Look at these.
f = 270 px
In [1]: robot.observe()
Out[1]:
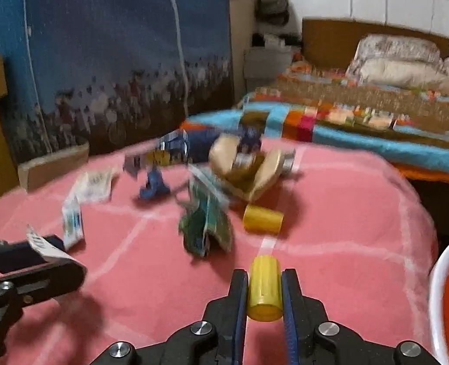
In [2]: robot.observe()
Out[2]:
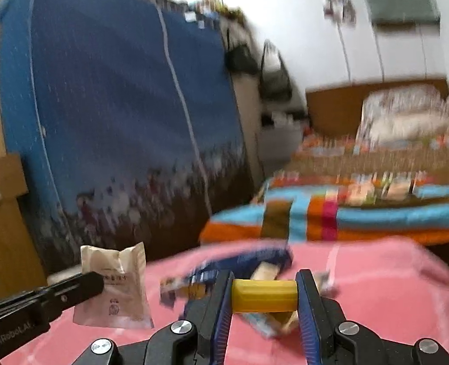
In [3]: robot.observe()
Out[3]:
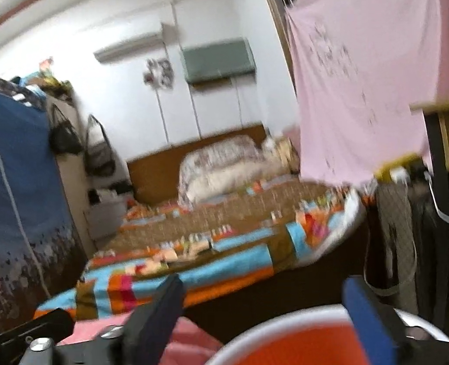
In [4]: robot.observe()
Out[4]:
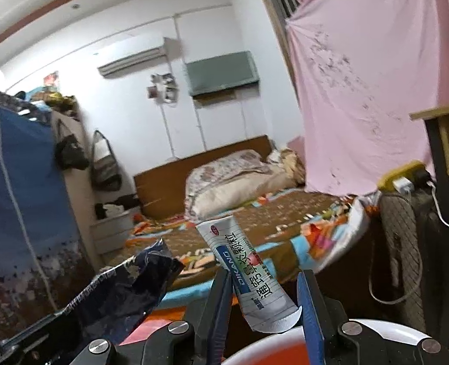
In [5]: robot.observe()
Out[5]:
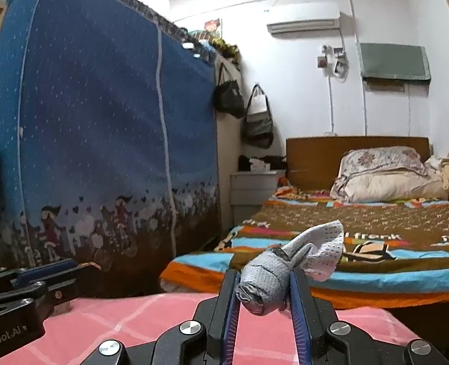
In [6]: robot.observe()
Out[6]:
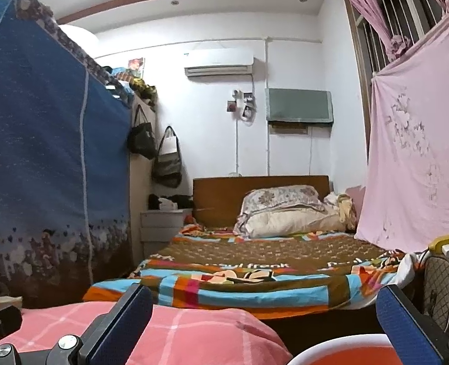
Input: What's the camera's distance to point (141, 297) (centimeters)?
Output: I'd estimate 10.1 centimetres.
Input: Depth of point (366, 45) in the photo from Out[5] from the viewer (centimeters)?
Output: I'd estimate 219.1 centimetres.
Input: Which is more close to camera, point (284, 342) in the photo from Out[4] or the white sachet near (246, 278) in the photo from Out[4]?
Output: Going with the white sachet near (246, 278) in the photo from Out[4].
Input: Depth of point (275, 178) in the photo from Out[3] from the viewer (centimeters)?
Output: Around 214.9 centimetres.
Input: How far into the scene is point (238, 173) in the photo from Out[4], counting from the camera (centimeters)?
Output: The camera is 222.2 centimetres from point (238, 173) in the photo from Out[4].
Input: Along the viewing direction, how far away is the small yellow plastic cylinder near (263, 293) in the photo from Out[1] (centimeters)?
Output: Looks like 10.3 centimetres.
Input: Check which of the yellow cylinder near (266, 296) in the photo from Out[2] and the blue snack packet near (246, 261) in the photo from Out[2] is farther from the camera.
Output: The blue snack packet is further.
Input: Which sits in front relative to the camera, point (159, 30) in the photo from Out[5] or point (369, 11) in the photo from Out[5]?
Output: Looks like point (159, 30) in the photo from Out[5].
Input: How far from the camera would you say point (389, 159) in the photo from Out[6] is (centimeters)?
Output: 154.1 centimetres from the camera.
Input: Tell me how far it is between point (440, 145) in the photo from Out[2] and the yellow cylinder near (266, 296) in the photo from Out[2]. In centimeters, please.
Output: Just about 182.6 centimetres.
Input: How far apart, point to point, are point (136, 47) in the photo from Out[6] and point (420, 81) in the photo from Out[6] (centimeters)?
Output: ~324.4 centimetres
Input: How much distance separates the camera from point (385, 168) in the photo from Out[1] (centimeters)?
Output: The camera is 28.8 centimetres from point (385, 168) in the photo from Out[1].
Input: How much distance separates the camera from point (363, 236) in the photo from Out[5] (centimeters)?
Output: I'd estimate 96.5 centimetres.
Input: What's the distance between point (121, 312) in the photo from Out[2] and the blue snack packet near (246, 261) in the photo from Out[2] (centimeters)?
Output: They're about 13.8 centimetres apart.
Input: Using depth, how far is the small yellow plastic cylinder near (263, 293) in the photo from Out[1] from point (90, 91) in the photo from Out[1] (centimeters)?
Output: My estimate is 101.9 centimetres.
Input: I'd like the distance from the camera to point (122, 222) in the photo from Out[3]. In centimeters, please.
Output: It's roughly 216.0 centimetres from the lens.
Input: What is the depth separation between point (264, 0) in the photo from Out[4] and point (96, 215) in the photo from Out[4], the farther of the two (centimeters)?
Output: Point (96, 215) in the photo from Out[4] is 57.9 centimetres farther back.
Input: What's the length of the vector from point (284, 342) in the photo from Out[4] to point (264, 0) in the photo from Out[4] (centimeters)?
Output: Roughly 236.1 centimetres in a straight line.
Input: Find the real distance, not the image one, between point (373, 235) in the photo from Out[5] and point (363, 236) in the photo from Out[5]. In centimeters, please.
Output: It's about 6.7 centimetres.
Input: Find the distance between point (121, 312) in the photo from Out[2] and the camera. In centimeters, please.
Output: Point (121, 312) in the photo from Out[2] sits about 18.3 centimetres away.
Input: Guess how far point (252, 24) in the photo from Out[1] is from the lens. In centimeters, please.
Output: Roughly 223.2 centimetres from the viewpoint.
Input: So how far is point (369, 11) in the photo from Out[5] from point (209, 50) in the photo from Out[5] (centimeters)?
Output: approx 187.4 centimetres
